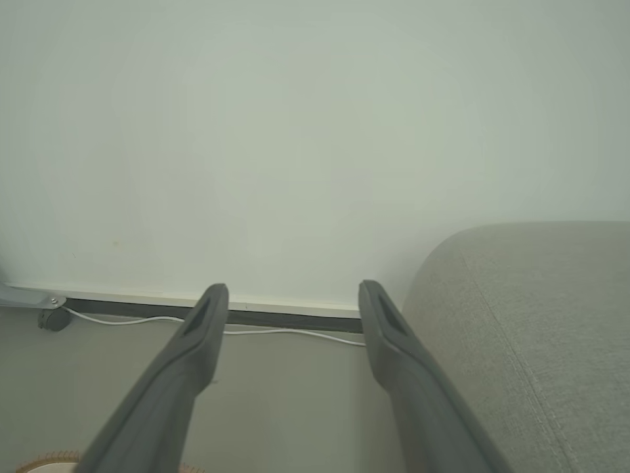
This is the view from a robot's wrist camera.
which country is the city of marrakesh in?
morocco
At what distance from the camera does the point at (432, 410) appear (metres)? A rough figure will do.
Close to 0.06 metres.
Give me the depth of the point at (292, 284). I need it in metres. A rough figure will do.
Its depth is about 0.69 metres.
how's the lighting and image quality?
it's a bit dim and soft, with a slight greenish tint.
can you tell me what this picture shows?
two grey gripper fingers point toward a plain white wall, with a white cable running along the floor and a grey fabric-covered piece of furniture on the right.
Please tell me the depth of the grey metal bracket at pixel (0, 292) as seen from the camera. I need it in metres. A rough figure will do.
0.71 metres from the camera.
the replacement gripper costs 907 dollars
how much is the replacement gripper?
it costs 907 dollars.
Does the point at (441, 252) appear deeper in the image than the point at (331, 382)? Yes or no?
No.
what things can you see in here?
white wall, grey padded furniture, white cable, caster wheel, gripper fingers
